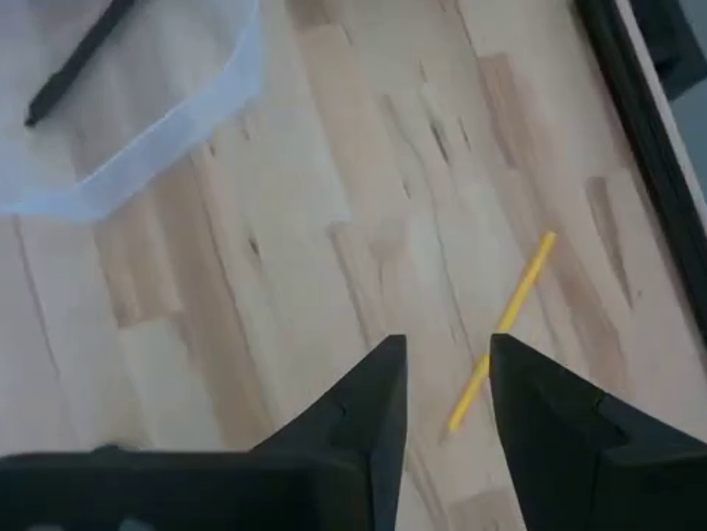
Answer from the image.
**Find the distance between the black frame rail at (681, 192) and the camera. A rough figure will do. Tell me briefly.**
Somewhere near 34 centimetres.

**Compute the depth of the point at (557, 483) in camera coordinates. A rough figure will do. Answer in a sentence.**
It's about 7 centimetres away.

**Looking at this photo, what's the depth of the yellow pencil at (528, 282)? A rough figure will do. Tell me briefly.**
Roughly 34 centimetres from the viewpoint.

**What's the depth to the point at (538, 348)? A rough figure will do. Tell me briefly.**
Around 34 centimetres.

